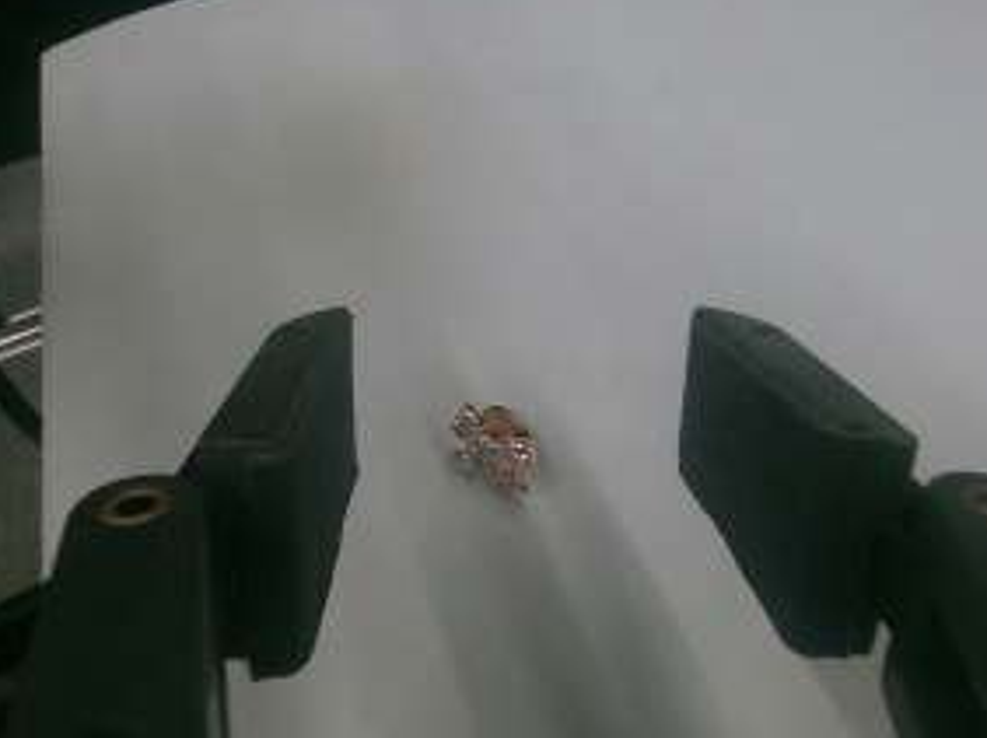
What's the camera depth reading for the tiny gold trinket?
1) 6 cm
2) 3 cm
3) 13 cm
3
